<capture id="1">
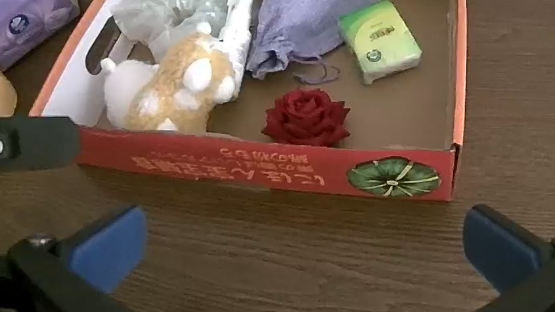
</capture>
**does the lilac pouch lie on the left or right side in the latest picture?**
left

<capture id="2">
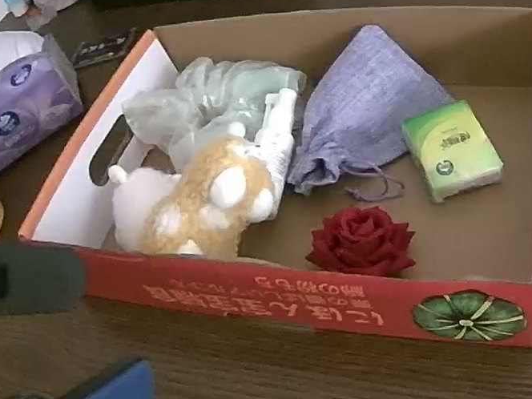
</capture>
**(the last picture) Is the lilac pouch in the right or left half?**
right

